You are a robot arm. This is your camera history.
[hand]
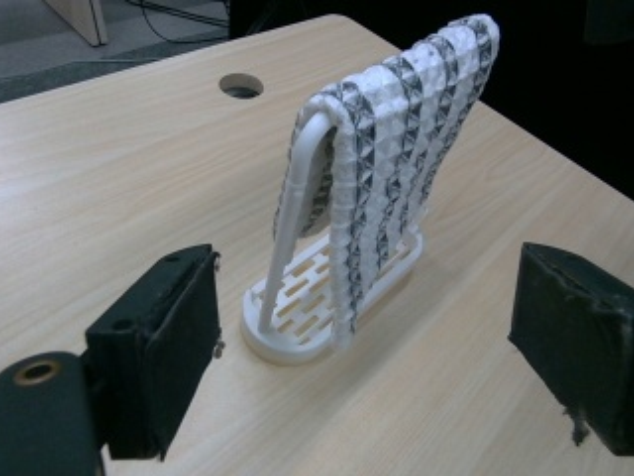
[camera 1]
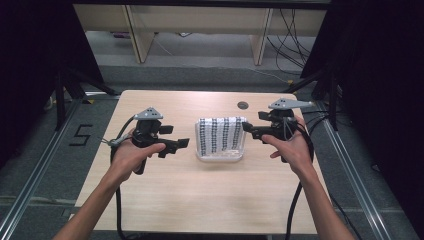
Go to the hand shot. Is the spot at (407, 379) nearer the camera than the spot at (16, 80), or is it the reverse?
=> the spot at (407, 379)
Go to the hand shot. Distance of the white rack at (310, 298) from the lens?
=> 310 mm
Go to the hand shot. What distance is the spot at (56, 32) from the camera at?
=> 1528 mm
